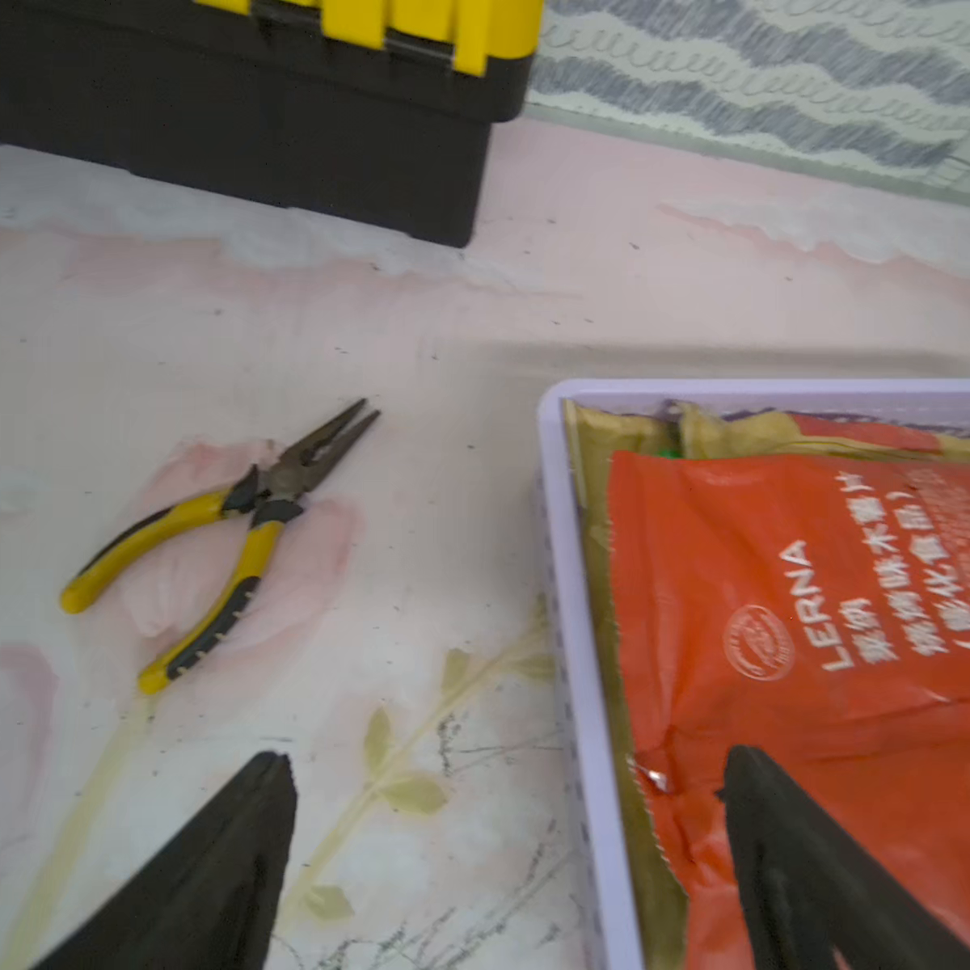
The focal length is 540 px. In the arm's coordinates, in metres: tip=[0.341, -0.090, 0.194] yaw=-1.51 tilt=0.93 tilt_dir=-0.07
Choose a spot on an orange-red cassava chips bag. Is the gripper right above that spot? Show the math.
Orange-red cassava chips bag: pixel (941, 628)
Going straight down, the gripper lands at: (447, 763)
Error right in the image ≈ 0.182 m
Error up in the image ≈ 0.042 m
Image right, in the arm's axes = (cos(yaw), sin(yaw)) = (cos(-1.51), sin(-1.51)) = (0.061, -0.998)
Image up, in the arm's axes = (-sin(yaw), cos(yaw)) = (0.998, 0.061)
Move = error right × image right + error up × image up = 0.182 × (0.061, -0.998) + 0.042 × (0.998, 0.061) = (0.053, -0.179) m
Target = tip + move = (0.341, -0.090) + (0.053, -0.179) = (0.394, -0.269) m
Distance to move = √(0.053² + (-0.179)²) = 0.187 m
Lined up (within 0.02 m)? 0.187 ≥ 0.02, so no
